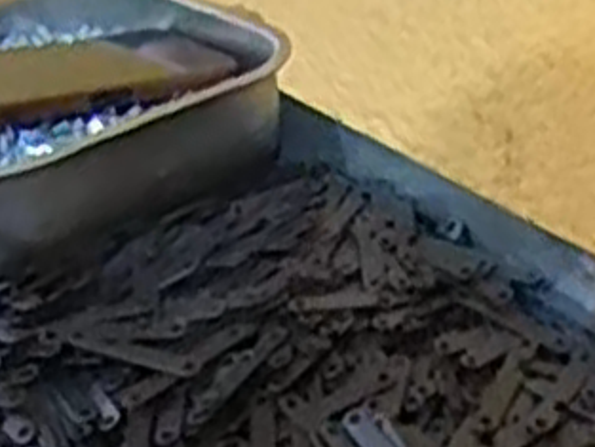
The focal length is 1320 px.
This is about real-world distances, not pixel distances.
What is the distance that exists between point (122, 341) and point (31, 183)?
0.255 feet

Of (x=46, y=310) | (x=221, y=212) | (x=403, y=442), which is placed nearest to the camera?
(x=403, y=442)

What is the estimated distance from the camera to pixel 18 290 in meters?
0.498

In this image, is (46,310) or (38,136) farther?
(38,136)

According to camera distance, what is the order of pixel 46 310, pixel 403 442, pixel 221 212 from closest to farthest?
pixel 403 442 < pixel 46 310 < pixel 221 212

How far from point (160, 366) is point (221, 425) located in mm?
35

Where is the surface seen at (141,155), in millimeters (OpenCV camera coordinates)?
(-62, -27, 531)

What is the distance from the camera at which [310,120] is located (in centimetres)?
61.0

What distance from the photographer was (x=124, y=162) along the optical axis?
0.528 metres

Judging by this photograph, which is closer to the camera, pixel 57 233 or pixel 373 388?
pixel 373 388

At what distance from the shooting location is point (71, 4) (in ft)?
2.176

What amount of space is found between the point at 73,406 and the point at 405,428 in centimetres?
11.3

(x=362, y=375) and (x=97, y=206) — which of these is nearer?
(x=362, y=375)

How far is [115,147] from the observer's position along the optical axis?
52.2 centimetres

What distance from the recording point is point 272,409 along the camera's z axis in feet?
1.476

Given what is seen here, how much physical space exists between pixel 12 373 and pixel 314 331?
0.107 m

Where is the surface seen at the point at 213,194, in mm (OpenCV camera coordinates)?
(-35, -12, 558)

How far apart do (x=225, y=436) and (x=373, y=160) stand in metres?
0.183

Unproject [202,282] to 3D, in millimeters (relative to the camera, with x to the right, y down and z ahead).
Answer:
(-36, 22, 503)

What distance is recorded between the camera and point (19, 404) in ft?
1.506

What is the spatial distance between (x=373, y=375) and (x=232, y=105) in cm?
14.2

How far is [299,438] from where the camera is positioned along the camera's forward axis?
1.434ft

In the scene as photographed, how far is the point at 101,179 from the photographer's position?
1.719ft
